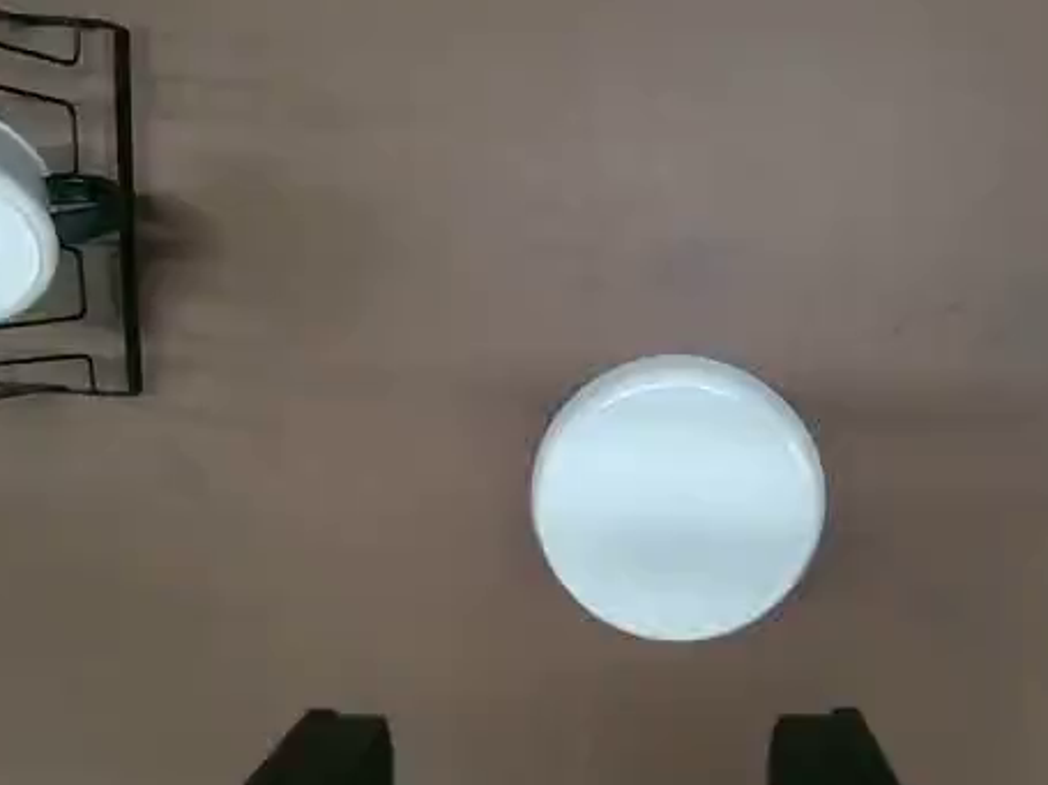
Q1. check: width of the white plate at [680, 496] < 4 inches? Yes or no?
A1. No.

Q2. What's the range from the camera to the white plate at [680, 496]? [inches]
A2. 20.8 inches.

